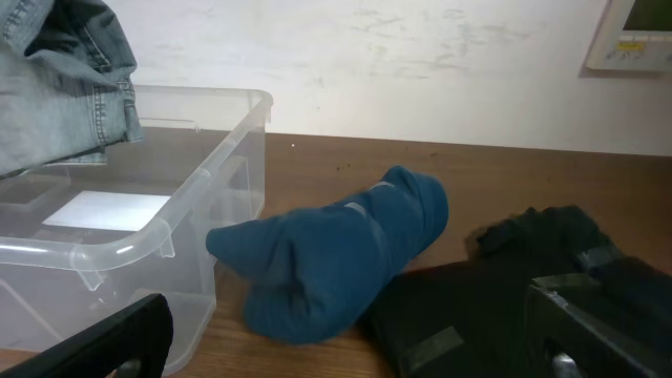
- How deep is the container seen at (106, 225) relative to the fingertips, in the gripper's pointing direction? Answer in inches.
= 10.2
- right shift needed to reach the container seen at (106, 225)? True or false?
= False
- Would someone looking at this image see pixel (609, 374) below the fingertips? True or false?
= True
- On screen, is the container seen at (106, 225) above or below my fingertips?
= Above
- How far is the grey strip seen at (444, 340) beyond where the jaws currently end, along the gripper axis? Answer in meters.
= 0.084
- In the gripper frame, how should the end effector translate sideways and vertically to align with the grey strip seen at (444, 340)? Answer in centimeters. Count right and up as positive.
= (7.1, -10.7)
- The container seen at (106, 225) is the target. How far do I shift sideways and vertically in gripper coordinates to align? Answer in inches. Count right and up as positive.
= (-10.2, -5.0)
